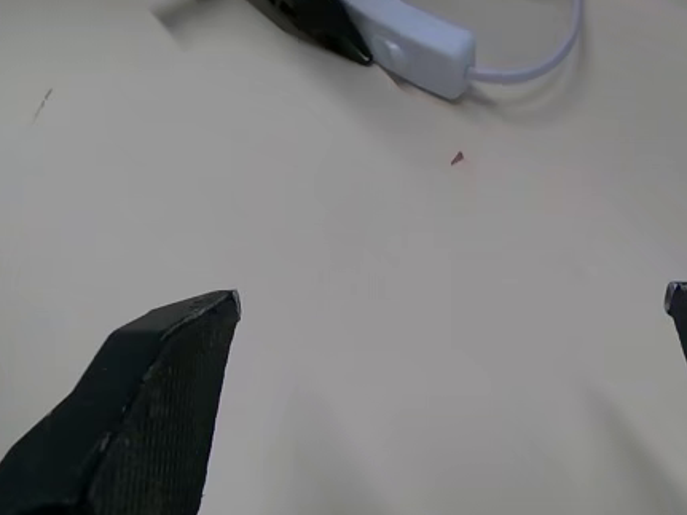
1. closer one? the spot at (362, 316) / the spot at (354, 51)
Of the spot at (362, 316) and the spot at (354, 51), nearest the camera position is the spot at (362, 316).
2. Kindly provide the distance between the spot at (282, 0) and the spot at (560, 62).
The vector from the spot at (282, 0) to the spot at (560, 62) has a length of 0.111 meters.
3. depth from camera for the spot at (477, 2)
The spot at (477, 2) has a depth from the camera of 0.264 meters.
4. Measure the spot at (362, 316) to the spot at (145, 431), straight line.
The straight-line distance between the spot at (362, 316) and the spot at (145, 431) is 0.125 meters.
5. What's the range from the camera to the spot at (343, 423)?
Judging by eye, the spot at (343, 423) is 0.166 meters from the camera.
